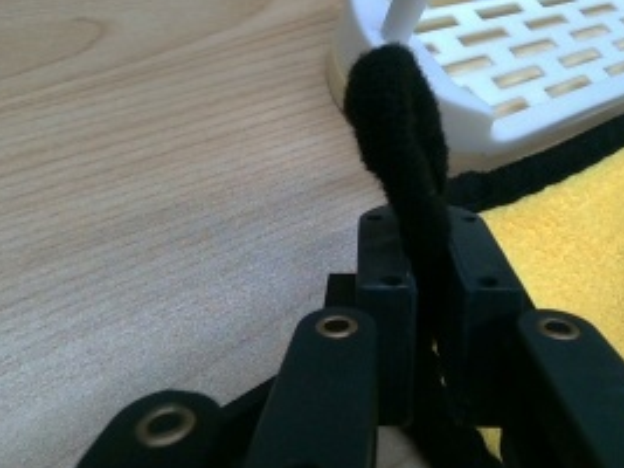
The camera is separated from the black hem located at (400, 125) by 2.6 in.
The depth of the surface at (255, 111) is 5.5 in.
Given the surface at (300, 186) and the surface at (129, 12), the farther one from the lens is the surface at (129, 12).
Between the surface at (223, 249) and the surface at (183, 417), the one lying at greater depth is the surface at (223, 249).
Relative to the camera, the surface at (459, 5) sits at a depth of 6.2 in.
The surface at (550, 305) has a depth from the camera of 4.8 in.
